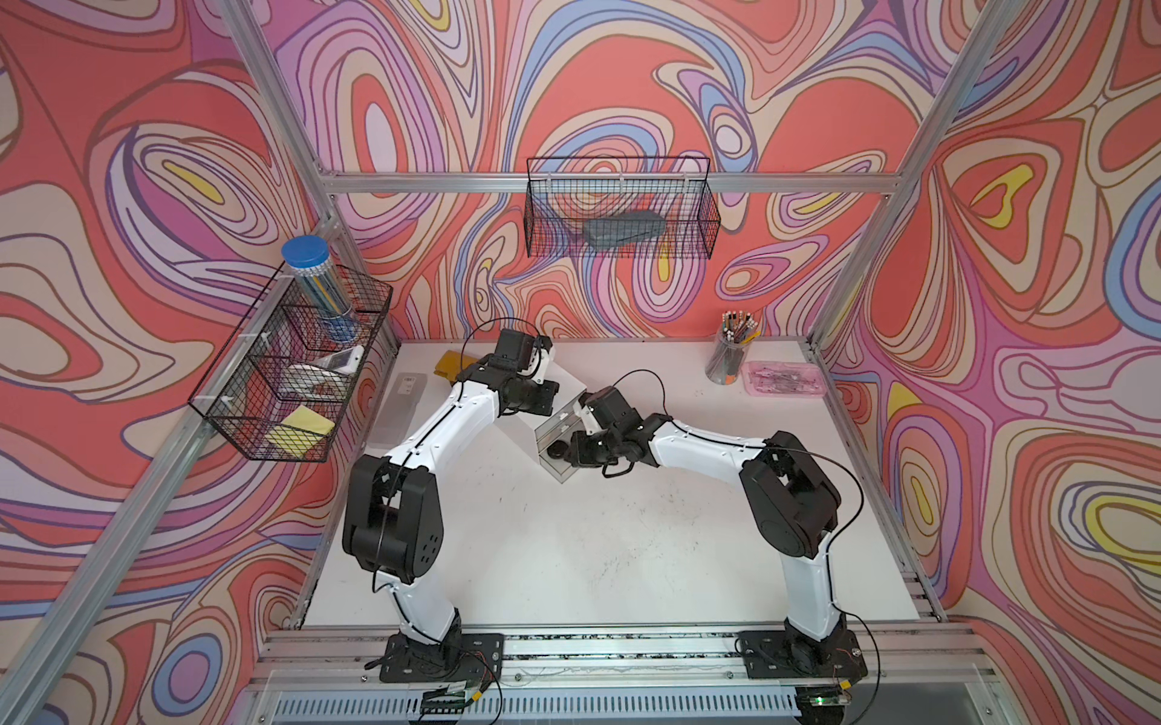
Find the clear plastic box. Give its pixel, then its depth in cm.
(409, 387), 109.0 cm
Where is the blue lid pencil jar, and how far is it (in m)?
(309, 258), 0.711 m
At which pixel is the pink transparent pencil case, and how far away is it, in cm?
(765, 379), 113.2 cm
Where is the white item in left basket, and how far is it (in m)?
(347, 361), 0.743 m
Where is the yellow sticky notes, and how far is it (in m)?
(302, 429), 0.639 m
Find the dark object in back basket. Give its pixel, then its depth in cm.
(637, 223), 89.2 cm
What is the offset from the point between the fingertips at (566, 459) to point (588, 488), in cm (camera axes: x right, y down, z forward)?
4.7, 6.9, 3.4
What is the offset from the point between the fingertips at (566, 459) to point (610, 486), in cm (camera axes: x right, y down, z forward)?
9.4, 6.4, 3.0
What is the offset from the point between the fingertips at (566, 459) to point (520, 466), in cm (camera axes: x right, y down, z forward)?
-10.3, 2.6, 5.9
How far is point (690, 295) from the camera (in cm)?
116.2
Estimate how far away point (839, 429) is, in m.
1.060
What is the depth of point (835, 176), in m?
0.921
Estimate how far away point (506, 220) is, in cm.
99.8
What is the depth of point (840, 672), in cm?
73.1
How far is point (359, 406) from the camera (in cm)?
109.1
